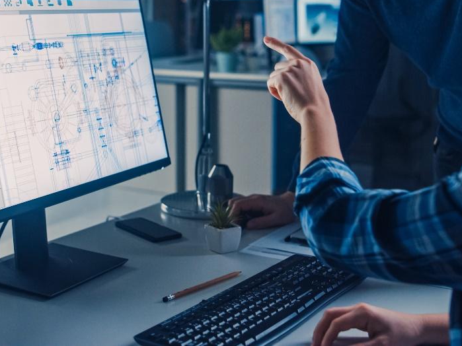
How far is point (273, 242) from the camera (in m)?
1.345
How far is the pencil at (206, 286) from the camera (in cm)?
112.5
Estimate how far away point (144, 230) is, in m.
1.439
